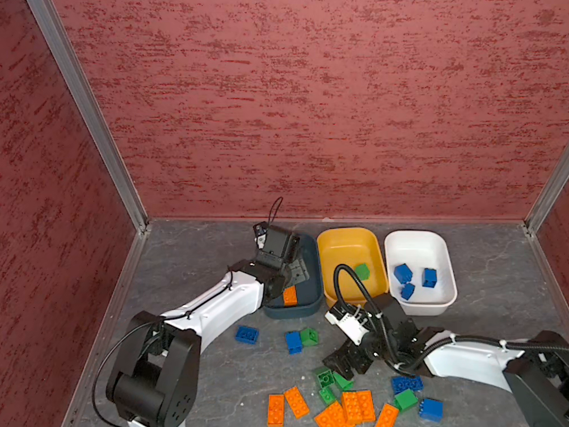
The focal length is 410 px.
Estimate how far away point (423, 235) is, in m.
1.100
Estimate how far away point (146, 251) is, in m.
1.181
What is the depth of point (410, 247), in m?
1.134
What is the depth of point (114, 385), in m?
0.507
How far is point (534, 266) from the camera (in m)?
1.139
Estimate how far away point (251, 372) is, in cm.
94.5
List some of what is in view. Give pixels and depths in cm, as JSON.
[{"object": "orange lego", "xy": [275, 415], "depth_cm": 86.5}, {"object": "orange lego large", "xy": [333, 422], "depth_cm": 86.3}, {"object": "orange lego right tilted", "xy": [386, 420], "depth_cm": 86.6}]
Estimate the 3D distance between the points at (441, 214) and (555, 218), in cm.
31.3
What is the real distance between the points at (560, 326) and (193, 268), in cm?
95.7
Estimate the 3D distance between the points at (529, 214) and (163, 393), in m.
1.158
